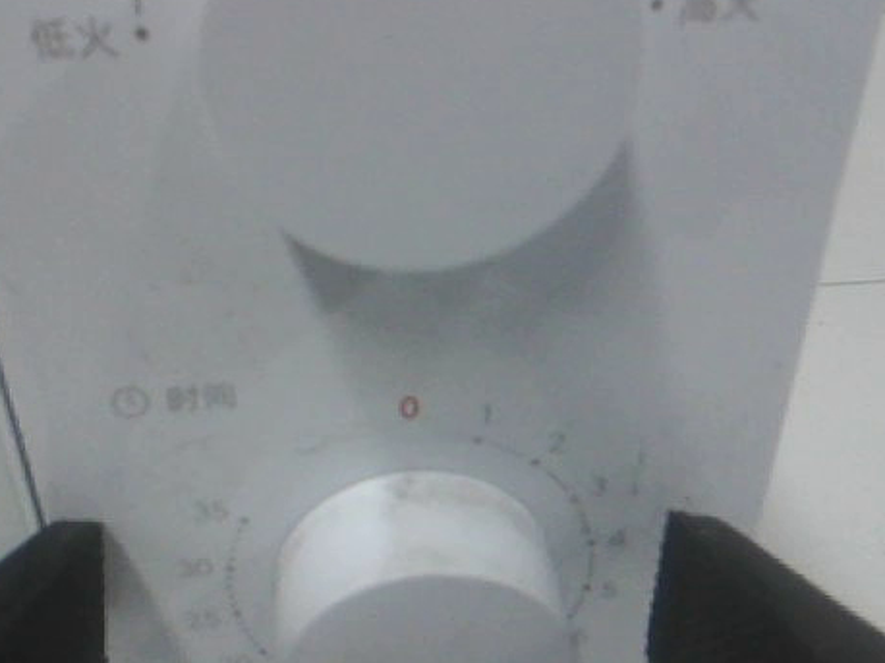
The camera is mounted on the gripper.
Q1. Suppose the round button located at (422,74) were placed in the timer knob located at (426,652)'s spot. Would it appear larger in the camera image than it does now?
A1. no

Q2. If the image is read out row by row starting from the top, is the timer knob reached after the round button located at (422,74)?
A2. yes

